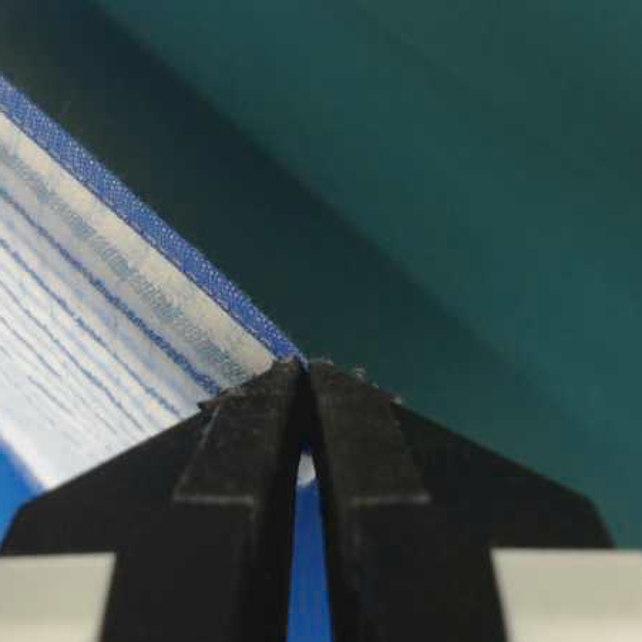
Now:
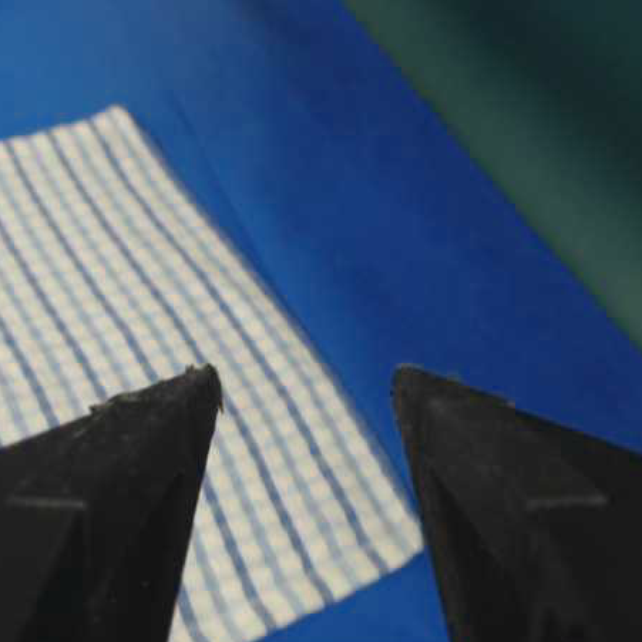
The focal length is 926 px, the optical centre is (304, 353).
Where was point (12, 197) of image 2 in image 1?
out of view
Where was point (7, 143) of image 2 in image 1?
out of view
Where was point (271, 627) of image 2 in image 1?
out of view
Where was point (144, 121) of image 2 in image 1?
out of view
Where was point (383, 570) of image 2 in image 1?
out of view
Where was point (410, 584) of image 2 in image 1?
out of view
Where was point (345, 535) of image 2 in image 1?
out of view
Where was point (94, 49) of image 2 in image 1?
out of view
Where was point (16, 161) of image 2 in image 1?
out of view
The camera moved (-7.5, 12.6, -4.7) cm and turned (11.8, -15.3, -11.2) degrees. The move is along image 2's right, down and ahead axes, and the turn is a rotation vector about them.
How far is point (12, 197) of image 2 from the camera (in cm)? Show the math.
In image 1: out of view, so can't triangulate
Estimated depth: about 54.6 cm
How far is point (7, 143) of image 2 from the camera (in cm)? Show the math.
In image 1: out of view, so can't triangulate
Estimated depth: about 58.0 cm
